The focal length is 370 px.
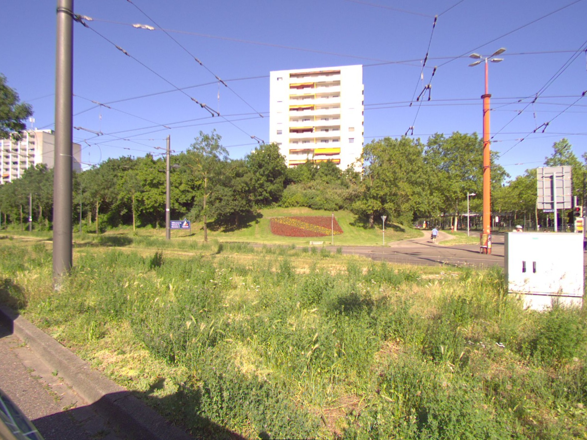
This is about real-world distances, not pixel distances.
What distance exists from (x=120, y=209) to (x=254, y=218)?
25.3 m

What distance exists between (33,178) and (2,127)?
43.4 metres

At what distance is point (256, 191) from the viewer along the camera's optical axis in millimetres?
47260

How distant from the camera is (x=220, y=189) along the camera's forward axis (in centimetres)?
4524

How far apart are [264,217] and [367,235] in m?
14.8

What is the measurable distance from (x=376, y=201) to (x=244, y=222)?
17956 millimetres

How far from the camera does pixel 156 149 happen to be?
60.1ft

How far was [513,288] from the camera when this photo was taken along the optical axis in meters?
6.61

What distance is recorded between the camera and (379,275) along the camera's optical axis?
9.13m

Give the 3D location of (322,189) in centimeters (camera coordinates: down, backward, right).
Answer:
(-459, -5538, 439)

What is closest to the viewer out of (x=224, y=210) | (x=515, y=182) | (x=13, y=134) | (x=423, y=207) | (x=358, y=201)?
(x=13, y=134)

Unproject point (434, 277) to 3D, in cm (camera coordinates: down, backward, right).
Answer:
(165, -1095, 421)

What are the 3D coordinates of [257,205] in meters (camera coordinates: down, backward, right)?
(-2.17, -54.93, -5.43)

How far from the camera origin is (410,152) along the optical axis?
7194cm

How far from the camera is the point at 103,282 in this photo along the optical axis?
7302mm

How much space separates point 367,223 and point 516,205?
45.5 meters

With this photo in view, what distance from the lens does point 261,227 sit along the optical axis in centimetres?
4795

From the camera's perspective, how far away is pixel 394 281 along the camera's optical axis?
8.63 meters

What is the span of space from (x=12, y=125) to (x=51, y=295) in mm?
12415

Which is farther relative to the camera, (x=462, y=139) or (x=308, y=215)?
(x=462, y=139)

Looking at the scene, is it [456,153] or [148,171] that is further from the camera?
[456,153]

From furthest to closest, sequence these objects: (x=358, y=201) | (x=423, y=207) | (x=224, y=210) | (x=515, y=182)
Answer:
(x=515, y=182) → (x=423, y=207) → (x=358, y=201) → (x=224, y=210)

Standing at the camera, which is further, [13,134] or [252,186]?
[252,186]
